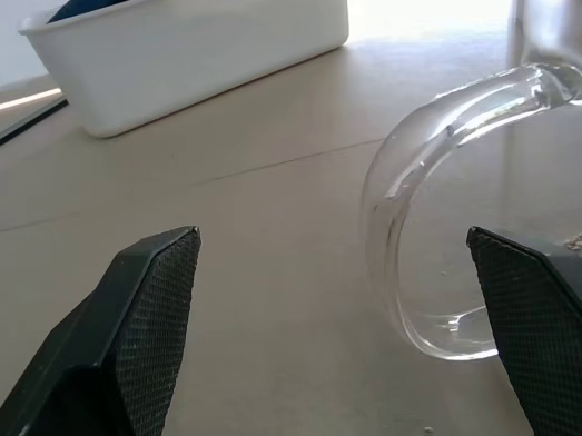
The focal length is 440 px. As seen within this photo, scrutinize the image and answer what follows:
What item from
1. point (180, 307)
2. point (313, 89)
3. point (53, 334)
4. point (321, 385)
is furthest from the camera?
point (313, 89)

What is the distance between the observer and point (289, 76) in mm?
358

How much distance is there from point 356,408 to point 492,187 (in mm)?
110

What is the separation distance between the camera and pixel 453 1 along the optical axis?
0.429 meters

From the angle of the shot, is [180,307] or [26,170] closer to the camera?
[180,307]

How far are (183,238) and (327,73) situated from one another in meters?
0.285

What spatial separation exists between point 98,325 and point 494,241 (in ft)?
0.250

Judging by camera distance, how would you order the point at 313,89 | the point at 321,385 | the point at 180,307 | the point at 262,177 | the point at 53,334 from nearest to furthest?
the point at 53,334 < the point at 180,307 < the point at 321,385 < the point at 262,177 < the point at 313,89

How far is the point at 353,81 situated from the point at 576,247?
0.734ft

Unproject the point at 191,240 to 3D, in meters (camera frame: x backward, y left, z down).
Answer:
(-0.098, 0.022, 0.005)

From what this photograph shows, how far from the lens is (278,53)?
0.348m

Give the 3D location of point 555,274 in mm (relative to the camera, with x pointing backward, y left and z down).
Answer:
(-71, -43, 9)

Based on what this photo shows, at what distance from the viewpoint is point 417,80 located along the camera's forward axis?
299mm

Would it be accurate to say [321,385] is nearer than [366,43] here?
Yes

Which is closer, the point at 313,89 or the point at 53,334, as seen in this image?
the point at 53,334

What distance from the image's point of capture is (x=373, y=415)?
120mm

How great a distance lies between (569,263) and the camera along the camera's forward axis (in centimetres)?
7.2

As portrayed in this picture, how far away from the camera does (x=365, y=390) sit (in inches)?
4.95

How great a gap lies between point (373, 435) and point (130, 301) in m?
0.082

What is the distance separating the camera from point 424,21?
15.71 inches

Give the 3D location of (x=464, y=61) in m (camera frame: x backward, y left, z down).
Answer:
(-0.309, -0.125, -0.112)

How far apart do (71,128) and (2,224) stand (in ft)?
0.470

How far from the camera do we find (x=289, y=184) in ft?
0.732
